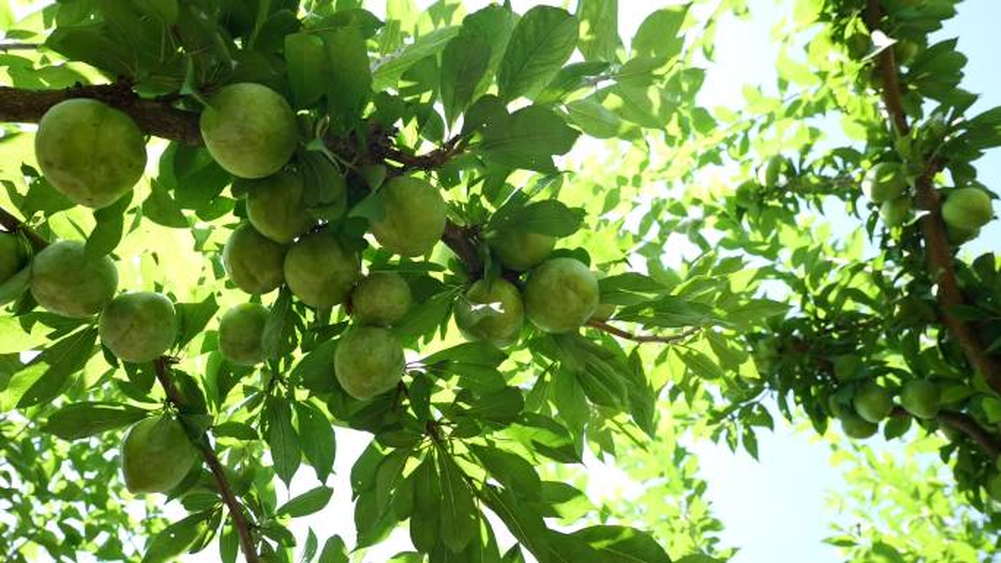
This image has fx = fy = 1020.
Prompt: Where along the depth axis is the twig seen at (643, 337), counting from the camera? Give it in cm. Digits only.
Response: 59.2

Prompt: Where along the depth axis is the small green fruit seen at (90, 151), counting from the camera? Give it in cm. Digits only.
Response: 42.0

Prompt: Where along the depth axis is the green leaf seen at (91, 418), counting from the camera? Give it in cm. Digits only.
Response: 50.7

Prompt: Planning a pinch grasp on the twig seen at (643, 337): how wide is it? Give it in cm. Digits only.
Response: 0.3

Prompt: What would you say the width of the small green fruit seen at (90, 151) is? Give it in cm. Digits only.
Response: 4.7

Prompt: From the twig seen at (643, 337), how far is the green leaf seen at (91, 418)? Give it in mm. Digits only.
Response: 301

